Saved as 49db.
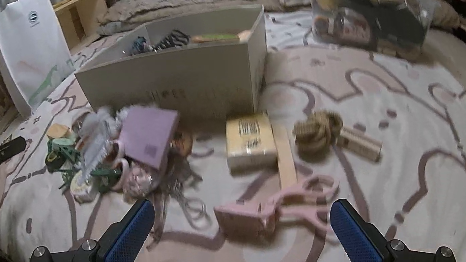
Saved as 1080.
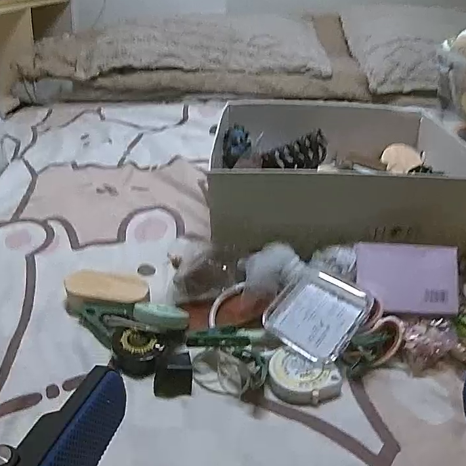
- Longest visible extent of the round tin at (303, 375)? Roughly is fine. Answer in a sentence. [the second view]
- I'd guess 2 inches.
